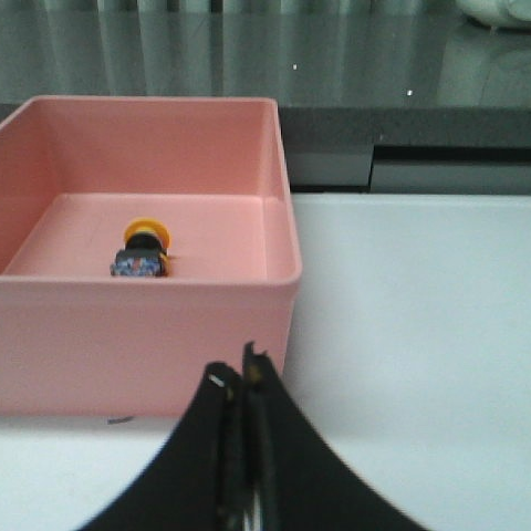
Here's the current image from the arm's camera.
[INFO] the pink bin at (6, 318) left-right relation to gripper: left
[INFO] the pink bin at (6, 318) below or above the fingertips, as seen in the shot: above
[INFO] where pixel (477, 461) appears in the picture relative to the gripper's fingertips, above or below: below
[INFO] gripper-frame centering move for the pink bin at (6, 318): left 12.2 cm, then down 6.2 cm
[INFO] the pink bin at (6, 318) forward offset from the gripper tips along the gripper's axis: 15.9 cm
